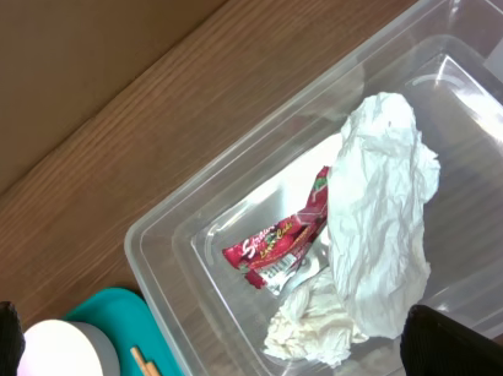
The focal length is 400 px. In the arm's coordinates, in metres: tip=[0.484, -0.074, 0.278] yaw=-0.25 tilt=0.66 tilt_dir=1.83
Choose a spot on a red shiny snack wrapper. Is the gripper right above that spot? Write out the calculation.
Red shiny snack wrapper: at (285, 240)
Going straight down, the gripper lands at: (323, 258)
Error right in the picture ~ -0.027 m
Error up in the picture ~ 0.016 m
Picture right, in the arm's axes = (cos(yaw), sin(yaw)) = (cos(-0.25), sin(-0.25)) = (0.969, -0.247)
Picture up, in the arm's axes = (-sin(yaw), cos(yaw)) = (0.247, 0.969)
Move = error right * picture right + error up * picture up = -0.027 * (0.969, -0.247) + 0.016 * (0.247, 0.969) = (-0.022, 0.022) m
Goal = tip + move = (0.484, -0.074) + (-0.022, 0.022) = (0.462, -0.052) m
Distance to move = sqrt((-0.022)**2 + 0.022**2) = 0.031 m
Lined up (within 0.02 m)? 0.031 >= 0.02, so no
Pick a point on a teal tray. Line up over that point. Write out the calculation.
Teal tray: at (117, 311)
Going straight down, the gripper lands at: (323, 258)
Error right in the picture ~ -0.217 m
Error up in the picture ~ -0.063 m
Picture right, in the arm's axes = (cos(yaw), sin(yaw)) = (cos(-0.25), sin(-0.25)) = (0.969, -0.247)
Picture up, in the arm's axes = (-sin(yaw), cos(yaw)) = (0.247, 0.969)
Move = error right * picture right + error up * picture up = -0.217 * (0.969, -0.247) + (-0.063) * (0.247, 0.969) = (-0.226, -0.007) m
Goal = tip + move = (0.484, -0.074) + (-0.226, -0.007) = (0.258, -0.081) m
Distance to move = sqrt((-0.226)**2 + (-0.007)**2) = 0.226 m
Lined up before moving (within 0.02 m)? 0.226 >= 0.02, so no
